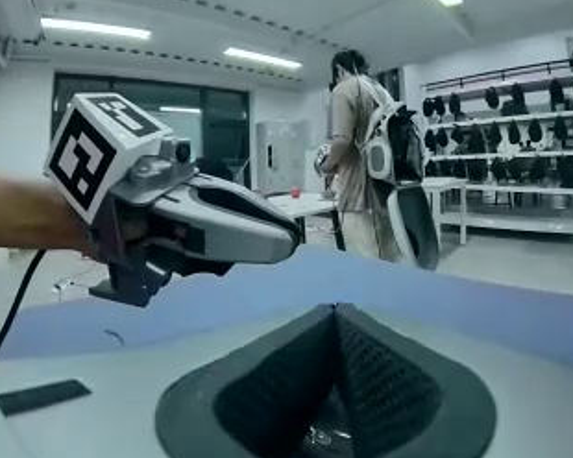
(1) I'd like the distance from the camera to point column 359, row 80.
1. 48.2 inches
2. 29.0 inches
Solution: 1
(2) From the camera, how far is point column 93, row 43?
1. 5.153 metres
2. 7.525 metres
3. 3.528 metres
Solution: 3
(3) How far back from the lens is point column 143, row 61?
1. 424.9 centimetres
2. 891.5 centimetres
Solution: 1
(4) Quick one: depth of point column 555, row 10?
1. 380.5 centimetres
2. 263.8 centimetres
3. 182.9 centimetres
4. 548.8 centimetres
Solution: 3
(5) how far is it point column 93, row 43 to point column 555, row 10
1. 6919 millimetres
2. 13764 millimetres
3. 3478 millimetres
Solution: 1
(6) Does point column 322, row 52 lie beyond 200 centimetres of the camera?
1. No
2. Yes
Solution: 2
